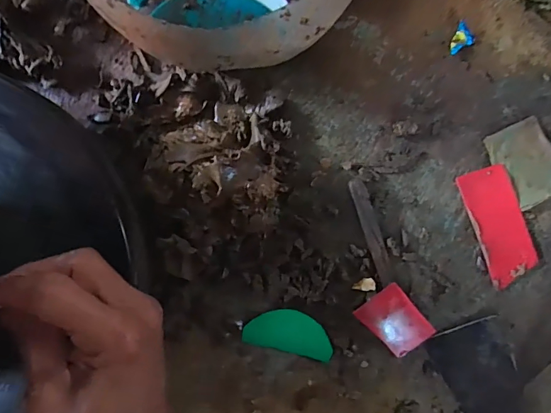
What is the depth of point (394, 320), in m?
0.399
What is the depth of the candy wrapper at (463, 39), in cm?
40.6
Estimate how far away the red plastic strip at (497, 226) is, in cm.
41.0
